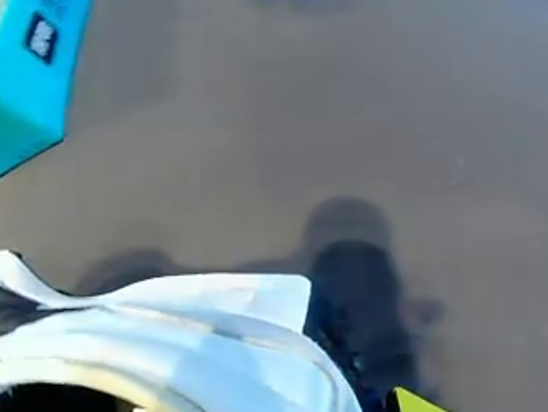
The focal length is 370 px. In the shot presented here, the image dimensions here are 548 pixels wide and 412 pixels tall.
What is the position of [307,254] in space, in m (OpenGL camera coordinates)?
(0.026, -0.038, -0.284)

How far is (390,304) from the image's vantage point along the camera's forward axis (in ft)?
0.862

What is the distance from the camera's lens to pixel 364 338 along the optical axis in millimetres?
261

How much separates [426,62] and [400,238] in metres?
0.168

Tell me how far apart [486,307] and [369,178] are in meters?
0.143

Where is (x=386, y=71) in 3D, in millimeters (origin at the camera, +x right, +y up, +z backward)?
(95, 124, -303)

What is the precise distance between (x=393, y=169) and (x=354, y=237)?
0.064 metres

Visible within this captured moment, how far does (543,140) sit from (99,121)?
1.454ft

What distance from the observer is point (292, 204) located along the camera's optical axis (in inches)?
11.60

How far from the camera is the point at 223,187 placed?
12.21 inches

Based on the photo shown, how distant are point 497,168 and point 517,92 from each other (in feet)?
0.285

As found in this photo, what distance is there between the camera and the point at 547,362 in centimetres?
22.2

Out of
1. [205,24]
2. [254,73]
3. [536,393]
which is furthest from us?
[205,24]

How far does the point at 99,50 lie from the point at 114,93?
0.085m

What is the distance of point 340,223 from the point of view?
28.4 cm

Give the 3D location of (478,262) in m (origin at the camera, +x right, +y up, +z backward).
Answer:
(0.161, -0.043, -0.254)

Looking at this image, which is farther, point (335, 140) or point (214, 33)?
point (214, 33)

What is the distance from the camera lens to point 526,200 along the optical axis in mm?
255

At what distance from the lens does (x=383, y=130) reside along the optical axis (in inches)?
11.50

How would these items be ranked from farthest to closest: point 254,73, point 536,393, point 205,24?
1. point 205,24
2. point 254,73
3. point 536,393

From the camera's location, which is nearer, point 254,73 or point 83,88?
point 254,73

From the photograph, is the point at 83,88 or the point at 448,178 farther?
the point at 83,88

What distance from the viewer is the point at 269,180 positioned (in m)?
0.303
